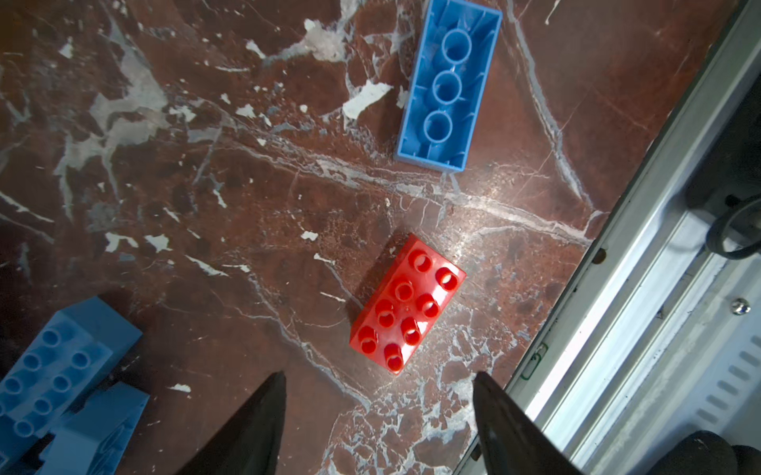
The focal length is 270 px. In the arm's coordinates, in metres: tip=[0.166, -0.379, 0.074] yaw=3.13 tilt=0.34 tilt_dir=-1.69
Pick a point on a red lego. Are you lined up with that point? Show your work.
Red lego: at (421, 282)
Going straight down, the gripper lands at: (373, 332)
Gap right in the picture ≈ 0.025 m
Gap up in the picture ≈ 0.023 m
Picture right, in the arm's axes = (cos(yaw), sin(yaw)) = (cos(3.13), sin(3.13)) = (-1.000, 0.012)
Picture up, in the arm's axes = (-sin(yaw), cos(yaw)) = (-0.012, -1.000)
Move = gap right × picture right + gap up × picture up = 0.025 × (-1.000, 0.012) + 0.023 × (-0.012, -1.000) = (-0.025, -0.023) m
New position = tip + move = (0.166, -0.379) + (-0.025, -0.023) = (0.141, -0.402) m
Distance to move = √((-0.025)² + (-0.023)²) = 0.034 m
Lined up (within 0.02 m)? 0.034 ≥ 0.02, so no
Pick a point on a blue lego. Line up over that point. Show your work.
Blue lego: at (458, 38)
Going straight down, the gripper lands at: (373, 332)
Gap right in the picture ≈ 0.039 m
Gap up in the picture ≈ 0.129 m
Picture right, in the arm's axes = (cos(yaw), sin(yaw)) = (cos(3.13), sin(3.13)) = (-1.000, 0.012)
Picture up, in the arm's axes = (-sin(yaw), cos(yaw)) = (-0.012, -1.000)
Move = gap right × picture right + gap up × picture up = 0.039 × (-1.000, 0.012) + 0.129 × (-0.012, -1.000) = (-0.041, -0.129) m
New position = tip + move = (0.166, -0.379) + (-0.041, -0.129) = (0.125, -0.508) m
Distance to move = √((-0.041)² + (-0.129)²) = 0.135 m
Lined up to begin with (within 0.02 m)? 0.135 ≥ 0.02, so no
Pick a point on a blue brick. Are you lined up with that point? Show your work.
Blue brick: at (85, 449)
Going straight down, the gripper lands at: (373, 332)
Gap right in the picture ≈ -0.139 m
Gap up in the picture ≈ -0.049 m
Picture right, in the arm's axes = (cos(yaw), sin(yaw)) = (cos(3.13), sin(3.13)) = (-1.000, 0.012)
Picture up, in the arm's axes = (-sin(yaw), cos(yaw)) = (-0.012, -1.000)
Move = gap right × picture right + gap up × picture up = -0.139 × (-1.000, 0.012) + (-0.049) × (-0.012, -1.000) = (0.140, 0.047) m
New position = tip + move = (0.166, -0.379) + (0.140, 0.047) = (0.306, -0.332) m
Distance to move = √(0.140² + 0.047²) = 0.148 m
Lined up (within 0.02 m)? 0.148 ≥ 0.02, so no
